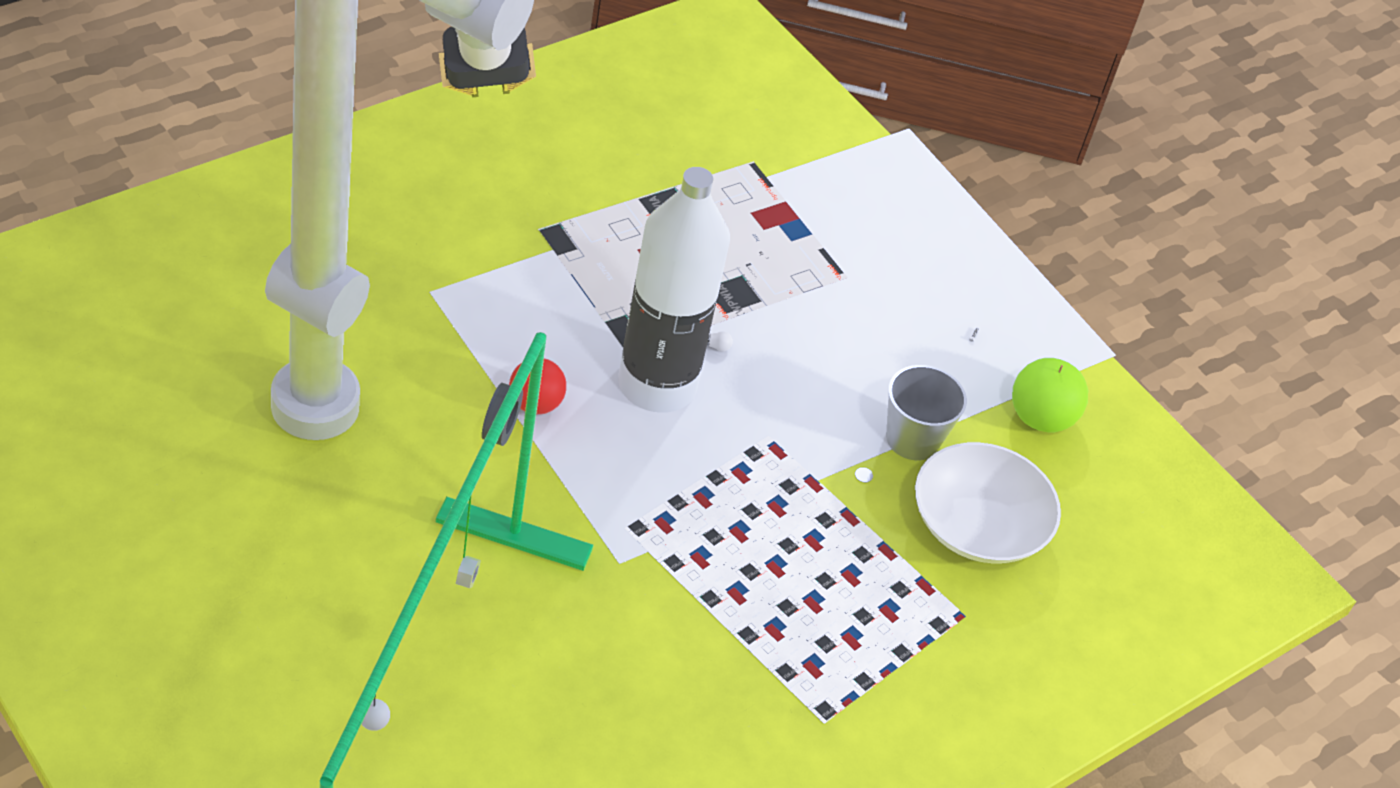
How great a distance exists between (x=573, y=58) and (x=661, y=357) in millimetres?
582

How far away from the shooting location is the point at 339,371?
2.254 metres

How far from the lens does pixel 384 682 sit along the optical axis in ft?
6.914

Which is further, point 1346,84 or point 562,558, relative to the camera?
point 1346,84

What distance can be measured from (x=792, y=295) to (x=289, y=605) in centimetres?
70.7

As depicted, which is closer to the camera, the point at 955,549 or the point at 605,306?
the point at 955,549

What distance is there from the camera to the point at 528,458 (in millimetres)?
2140

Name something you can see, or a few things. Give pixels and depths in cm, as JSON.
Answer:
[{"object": "nut", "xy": [468, 572], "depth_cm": 197.2}]

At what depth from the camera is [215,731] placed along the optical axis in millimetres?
2046

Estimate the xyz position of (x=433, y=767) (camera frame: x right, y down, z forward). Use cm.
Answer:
(-25.0, 35.0, 205.5)

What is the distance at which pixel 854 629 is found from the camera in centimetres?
222.7

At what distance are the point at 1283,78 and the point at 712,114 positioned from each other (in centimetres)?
166.4

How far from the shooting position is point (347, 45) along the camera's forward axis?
1923 mm

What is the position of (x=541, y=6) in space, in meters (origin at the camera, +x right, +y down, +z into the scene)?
(-0.275, -0.673, 3.813)

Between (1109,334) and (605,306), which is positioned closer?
(605,306)

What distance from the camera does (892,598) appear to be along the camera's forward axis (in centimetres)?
225.9

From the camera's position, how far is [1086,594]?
2.301 m

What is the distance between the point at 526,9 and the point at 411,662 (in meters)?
0.635
